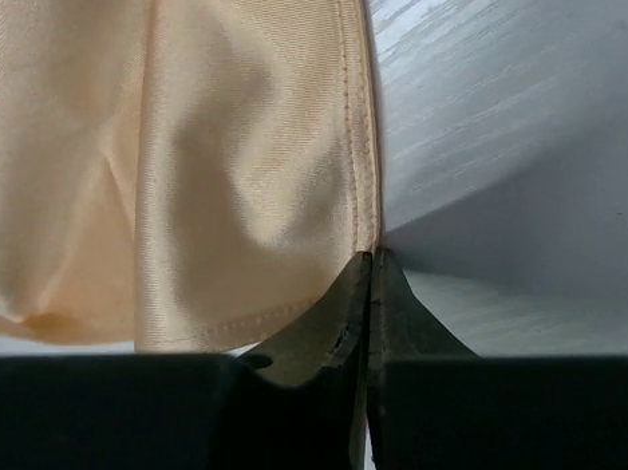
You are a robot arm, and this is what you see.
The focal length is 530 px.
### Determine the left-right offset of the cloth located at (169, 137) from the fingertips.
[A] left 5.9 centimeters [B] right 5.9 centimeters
A

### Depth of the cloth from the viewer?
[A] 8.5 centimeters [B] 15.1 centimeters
B

